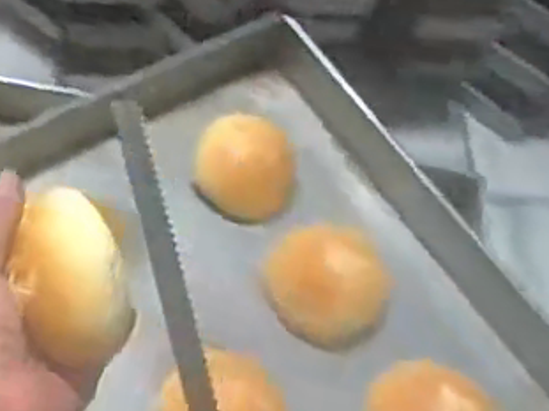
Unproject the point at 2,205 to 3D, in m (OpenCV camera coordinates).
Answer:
(-0.148, 0.001, 0.540)

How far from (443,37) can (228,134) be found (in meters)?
0.994

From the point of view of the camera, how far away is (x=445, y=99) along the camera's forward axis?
6.074ft

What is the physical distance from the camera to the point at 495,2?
1737 millimetres

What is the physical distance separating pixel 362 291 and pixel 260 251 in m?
0.155

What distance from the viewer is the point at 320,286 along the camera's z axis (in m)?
0.792

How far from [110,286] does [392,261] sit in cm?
44.1

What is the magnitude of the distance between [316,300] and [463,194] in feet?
0.713

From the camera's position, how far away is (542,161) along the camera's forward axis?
1935 millimetres

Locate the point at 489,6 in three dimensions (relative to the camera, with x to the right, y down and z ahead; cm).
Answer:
(34.8, -33.2, 174.7)

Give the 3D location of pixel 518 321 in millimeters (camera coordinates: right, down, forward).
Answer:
(189, 91, 879)

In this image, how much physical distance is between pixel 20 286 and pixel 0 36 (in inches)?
54.24

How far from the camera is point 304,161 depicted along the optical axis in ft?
2.977

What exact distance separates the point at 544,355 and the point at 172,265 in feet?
1.538

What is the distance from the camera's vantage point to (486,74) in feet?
6.003

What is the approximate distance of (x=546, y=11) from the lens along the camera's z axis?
5.750ft

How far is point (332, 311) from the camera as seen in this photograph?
31.14 inches

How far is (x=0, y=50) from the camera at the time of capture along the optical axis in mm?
1799
